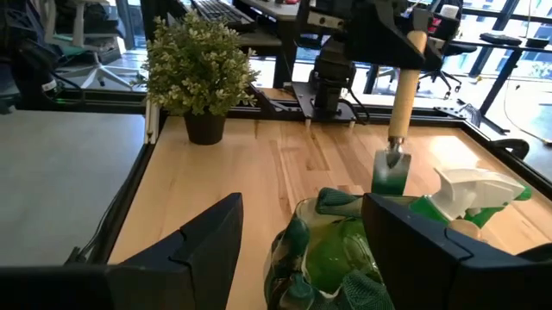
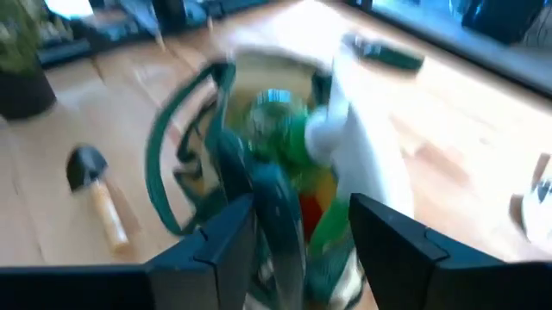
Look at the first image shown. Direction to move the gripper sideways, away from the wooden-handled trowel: left.
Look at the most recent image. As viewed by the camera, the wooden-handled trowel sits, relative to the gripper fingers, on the left.
